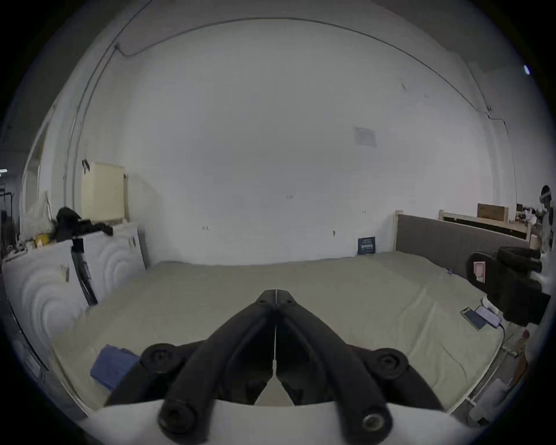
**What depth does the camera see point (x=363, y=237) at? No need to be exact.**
Depth: 122 centimeters.

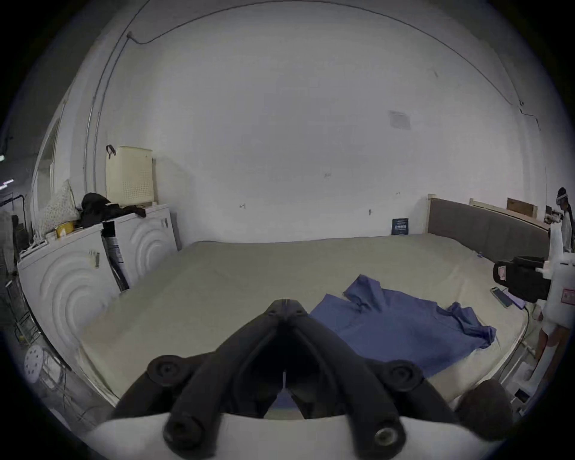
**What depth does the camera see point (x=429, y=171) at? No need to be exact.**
Depth: 110 centimeters.

